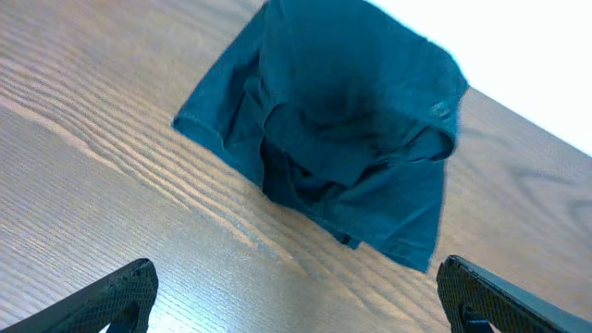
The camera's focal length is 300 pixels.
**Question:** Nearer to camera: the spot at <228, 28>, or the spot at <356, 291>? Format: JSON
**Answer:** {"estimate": "spot at <356, 291>"}

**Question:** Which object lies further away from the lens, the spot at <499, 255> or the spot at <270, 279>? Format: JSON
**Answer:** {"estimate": "spot at <499, 255>"}

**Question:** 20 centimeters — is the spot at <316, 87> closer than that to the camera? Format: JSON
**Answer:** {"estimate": false}

